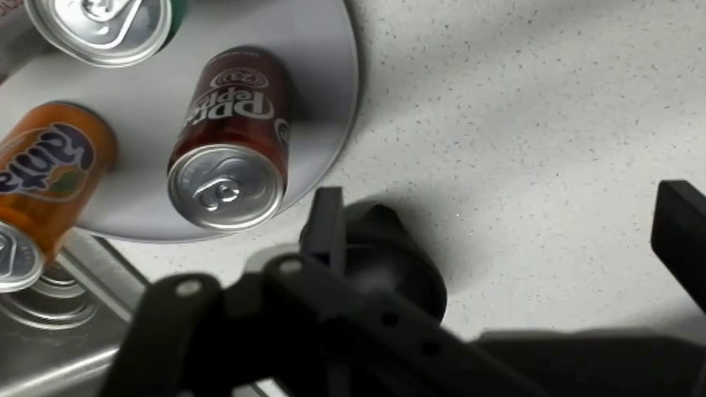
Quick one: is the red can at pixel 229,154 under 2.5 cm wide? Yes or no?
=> no
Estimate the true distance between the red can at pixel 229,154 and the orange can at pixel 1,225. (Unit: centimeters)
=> 11.9
